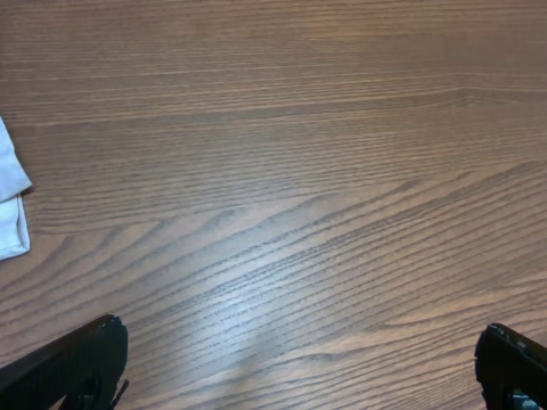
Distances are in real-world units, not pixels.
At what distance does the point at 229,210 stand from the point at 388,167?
0.161 meters

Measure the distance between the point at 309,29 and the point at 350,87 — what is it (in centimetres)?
7.9

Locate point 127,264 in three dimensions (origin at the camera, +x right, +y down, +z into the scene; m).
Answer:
(-0.105, 0.043, 0.277)

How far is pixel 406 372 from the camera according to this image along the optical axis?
0.292m

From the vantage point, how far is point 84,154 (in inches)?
11.69

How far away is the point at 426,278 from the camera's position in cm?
32.5

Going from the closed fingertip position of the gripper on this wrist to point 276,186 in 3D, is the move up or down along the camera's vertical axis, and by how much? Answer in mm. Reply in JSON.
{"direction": "up", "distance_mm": 50}

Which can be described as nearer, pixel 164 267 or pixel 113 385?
pixel 113 385

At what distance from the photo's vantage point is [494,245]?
354mm

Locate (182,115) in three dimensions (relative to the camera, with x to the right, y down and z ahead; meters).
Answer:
(-0.077, -0.077, 0.327)

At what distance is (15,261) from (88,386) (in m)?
0.221

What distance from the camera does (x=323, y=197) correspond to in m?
0.330

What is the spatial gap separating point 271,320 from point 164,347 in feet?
0.256

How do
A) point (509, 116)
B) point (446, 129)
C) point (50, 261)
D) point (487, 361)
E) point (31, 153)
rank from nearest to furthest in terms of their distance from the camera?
point (487, 361) → point (50, 261) → point (31, 153) → point (446, 129) → point (509, 116)

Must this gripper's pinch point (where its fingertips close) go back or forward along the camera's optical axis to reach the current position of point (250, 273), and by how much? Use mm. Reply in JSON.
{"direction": "forward", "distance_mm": 198}

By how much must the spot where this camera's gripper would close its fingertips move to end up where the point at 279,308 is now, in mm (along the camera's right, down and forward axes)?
(-2, 46, 194)

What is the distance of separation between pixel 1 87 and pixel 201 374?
0.265 metres

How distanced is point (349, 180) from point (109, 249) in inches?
8.15

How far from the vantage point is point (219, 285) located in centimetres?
28.5

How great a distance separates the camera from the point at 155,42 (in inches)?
13.60

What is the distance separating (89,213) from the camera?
0.283 meters

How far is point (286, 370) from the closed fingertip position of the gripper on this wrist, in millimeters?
200

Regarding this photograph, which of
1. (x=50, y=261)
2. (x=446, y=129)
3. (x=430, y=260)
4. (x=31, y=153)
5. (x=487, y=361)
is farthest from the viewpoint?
(x=446, y=129)

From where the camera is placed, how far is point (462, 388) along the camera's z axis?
0.298 meters

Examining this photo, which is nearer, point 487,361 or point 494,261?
point 487,361

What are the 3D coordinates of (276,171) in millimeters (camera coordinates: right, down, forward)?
(3, -30, 328)

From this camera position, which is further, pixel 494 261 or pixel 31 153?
pixel 494 261
